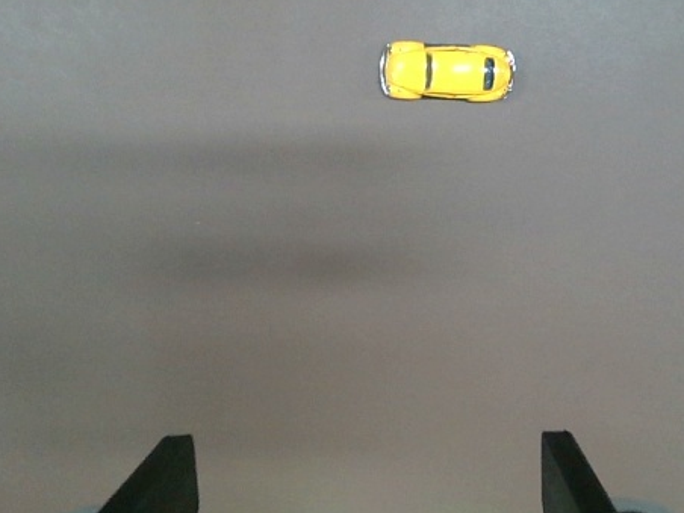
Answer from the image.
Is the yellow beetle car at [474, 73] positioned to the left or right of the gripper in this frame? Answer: right
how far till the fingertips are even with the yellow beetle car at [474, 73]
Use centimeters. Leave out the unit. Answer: 32.2
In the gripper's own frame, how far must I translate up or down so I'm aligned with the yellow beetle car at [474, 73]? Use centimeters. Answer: up 14.7
